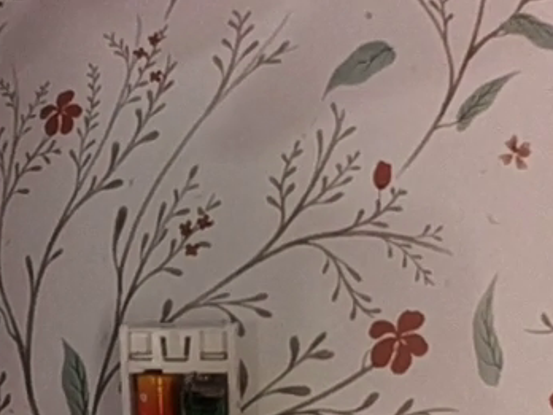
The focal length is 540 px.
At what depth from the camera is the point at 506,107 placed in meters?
0.16

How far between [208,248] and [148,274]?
0.062 ft

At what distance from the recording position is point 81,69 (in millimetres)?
162

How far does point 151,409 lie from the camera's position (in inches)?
4.84

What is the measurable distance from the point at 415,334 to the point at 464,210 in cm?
4.0

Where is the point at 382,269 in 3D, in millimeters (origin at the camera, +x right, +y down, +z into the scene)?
(30, 17, 152)

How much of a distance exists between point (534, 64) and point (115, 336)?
159 mm

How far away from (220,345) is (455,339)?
0.07 m

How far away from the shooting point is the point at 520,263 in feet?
0.50

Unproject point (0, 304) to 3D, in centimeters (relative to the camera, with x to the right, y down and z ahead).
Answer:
(-8.4, 2.8, 14.9)

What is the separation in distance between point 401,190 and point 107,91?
9.4 cm

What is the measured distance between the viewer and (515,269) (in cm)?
15.3

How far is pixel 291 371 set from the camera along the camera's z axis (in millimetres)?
147

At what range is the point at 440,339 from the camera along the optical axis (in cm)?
14.9

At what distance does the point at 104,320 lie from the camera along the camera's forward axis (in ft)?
0.49

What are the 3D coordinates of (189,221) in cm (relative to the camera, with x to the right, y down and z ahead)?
(-2.5, 0.4, 15.4)

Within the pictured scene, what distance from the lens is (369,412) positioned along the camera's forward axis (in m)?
0.14

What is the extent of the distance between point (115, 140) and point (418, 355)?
0.11 m
